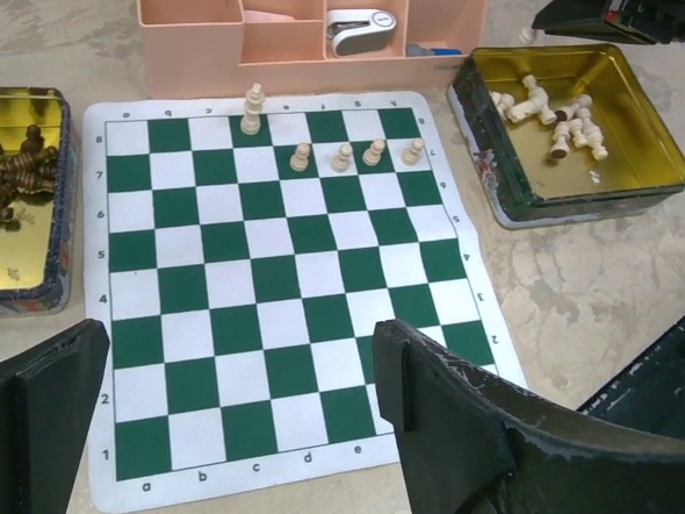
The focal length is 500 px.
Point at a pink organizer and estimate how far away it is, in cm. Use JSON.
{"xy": [215, 52], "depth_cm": 42.3}
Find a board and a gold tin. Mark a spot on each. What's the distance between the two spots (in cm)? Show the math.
Board: pixel (252, 258), depth ~ 40.8 cm
Gold tin: pixel (509, 142), depth ~ 42.6 cm
Gap across the image ~ 24.1 cm
Depth gap = 42.6 - 40.8 = 1.8 cm
Distance = sqrt(gap across the image**2 + depth gap**2) = sqrt(24.1**2 + 1.8**2) = 24.2 cm
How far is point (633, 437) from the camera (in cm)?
6.5
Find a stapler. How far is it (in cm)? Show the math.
Position in the image: (358, 27)
Opposite edges: (327, 33), (393, 33)
Apparent size = 393 - 327 = 66 px
Real size ~ 6.1 cm
Depth = focal length * real size / apparent size = 500 * 6.1 / 66 = 46.2 cm
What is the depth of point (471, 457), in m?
0.084
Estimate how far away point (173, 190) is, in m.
0.425
